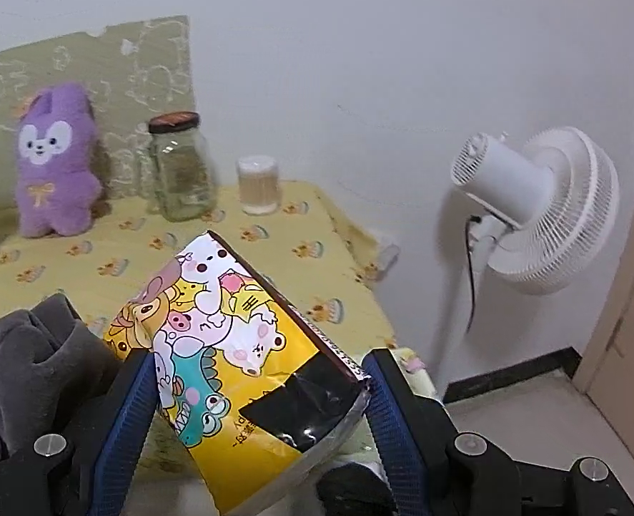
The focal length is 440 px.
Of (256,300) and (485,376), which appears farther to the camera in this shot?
(485,376)

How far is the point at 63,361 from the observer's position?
0.292 ft

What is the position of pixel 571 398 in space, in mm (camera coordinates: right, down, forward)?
(822, 441, 1185)

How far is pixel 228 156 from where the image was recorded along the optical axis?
2.232 ft

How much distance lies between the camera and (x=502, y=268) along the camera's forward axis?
2.227 ft

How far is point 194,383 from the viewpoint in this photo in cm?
10.2

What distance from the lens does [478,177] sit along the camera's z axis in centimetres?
61.1

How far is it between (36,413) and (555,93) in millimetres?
957

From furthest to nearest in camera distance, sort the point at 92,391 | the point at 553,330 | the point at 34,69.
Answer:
the point at 553,330, the point at 34,69, the point at 92,391

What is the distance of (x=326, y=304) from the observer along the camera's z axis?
429 millimetres

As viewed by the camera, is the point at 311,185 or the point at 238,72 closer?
the point at 238,72

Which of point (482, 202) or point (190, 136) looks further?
point (482, 202)

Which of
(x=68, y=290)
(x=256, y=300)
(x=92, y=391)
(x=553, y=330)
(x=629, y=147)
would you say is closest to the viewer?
(x=92, y=391)

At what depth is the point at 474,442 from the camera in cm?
7.9

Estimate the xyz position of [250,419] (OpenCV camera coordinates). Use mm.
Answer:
(-15, 38, 97)

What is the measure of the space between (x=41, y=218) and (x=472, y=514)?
636mm

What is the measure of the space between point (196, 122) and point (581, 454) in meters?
1.27

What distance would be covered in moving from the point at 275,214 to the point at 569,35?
0.71 metres

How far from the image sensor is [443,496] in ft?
0.23

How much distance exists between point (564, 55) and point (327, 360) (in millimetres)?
910

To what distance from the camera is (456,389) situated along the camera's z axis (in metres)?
1.18

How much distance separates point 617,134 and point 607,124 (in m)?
0.06

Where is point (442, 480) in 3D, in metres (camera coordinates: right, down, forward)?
(0.024, 0.041, 0.073)
